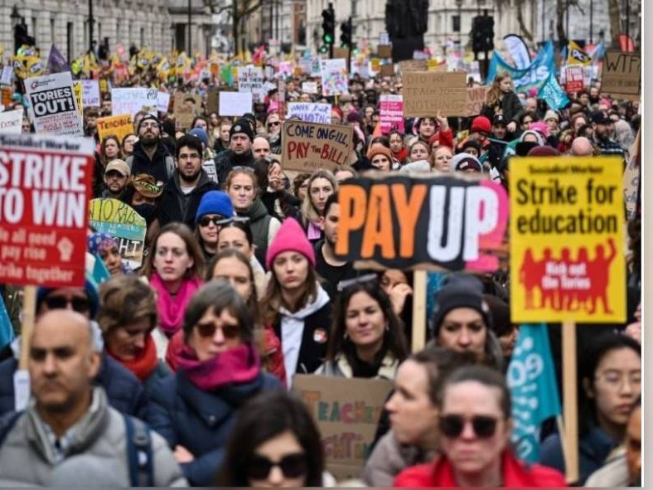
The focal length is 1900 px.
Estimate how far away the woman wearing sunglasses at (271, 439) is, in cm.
499.2
